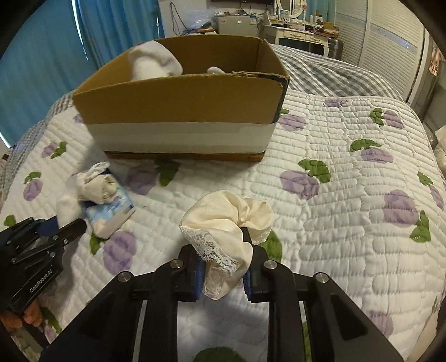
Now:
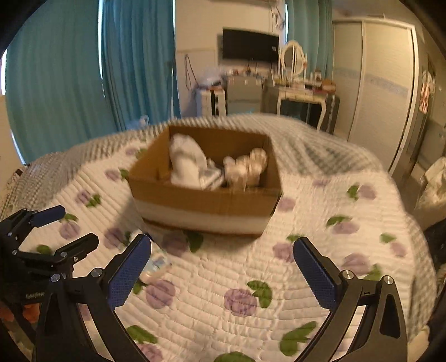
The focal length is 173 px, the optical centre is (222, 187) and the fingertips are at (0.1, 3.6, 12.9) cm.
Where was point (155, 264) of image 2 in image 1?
[110, 208]
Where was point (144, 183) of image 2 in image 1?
[89, 95]
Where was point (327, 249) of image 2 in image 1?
[358, 181]
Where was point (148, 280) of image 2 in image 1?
[102, 233]
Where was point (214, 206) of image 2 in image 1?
[187, 109]
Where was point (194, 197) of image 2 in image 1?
[156, 96]
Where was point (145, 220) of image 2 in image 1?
[108, 154]
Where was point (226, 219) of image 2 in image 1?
[207, 128]
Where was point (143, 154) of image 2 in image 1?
[98, 72]
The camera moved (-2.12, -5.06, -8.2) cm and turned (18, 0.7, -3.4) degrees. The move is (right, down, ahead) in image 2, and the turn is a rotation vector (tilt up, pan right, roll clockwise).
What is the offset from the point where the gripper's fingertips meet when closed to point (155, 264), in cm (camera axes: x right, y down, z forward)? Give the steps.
Match in image 1: (110, 208)
Lens distortion: too large to triangulate
Depth by eye: about 21.1 cm
Right of the camera: about -9.4 cm
Down from the camera: about 10.8 cm
From the fingertips = (right, down, depth) - fingertips = (-9.4, 10.8, 21.1) - (0.1, 3.6, 12.9) = (-9.5, 7.2, 8.2) cm
Between the fingers? no
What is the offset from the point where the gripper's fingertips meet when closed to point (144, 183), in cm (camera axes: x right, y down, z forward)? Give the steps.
Match in image 1: (89, 95)
Lens distortion: too large to triangulate
Depth by eye: about 21.0 cm
Right of the camera: about -10.3 cm
Down from the camera: about -0.5 cm
From the fingertips = (right, down, depth) - fingertips = (-10.3, -0.5, 21.0) - (0.1, 3.6, 12.9) = (-10.4, -4.1, 8.1) cm
Between the fingers? no
